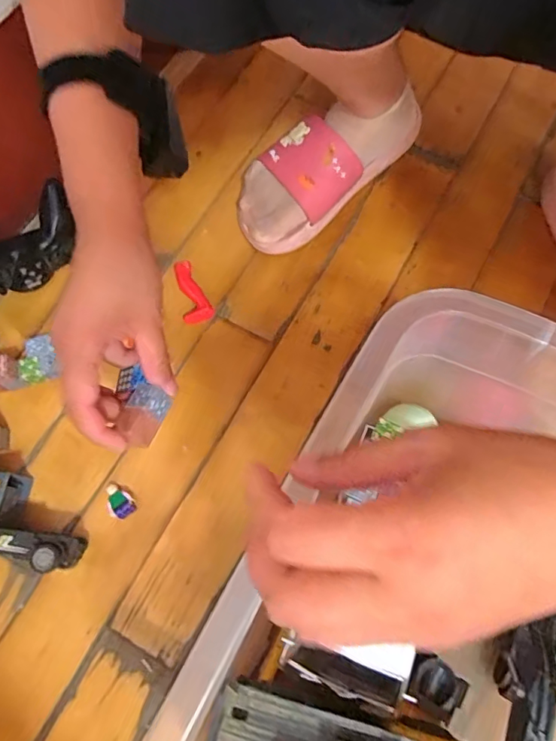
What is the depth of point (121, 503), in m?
0.441
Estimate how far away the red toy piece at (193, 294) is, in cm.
51.4
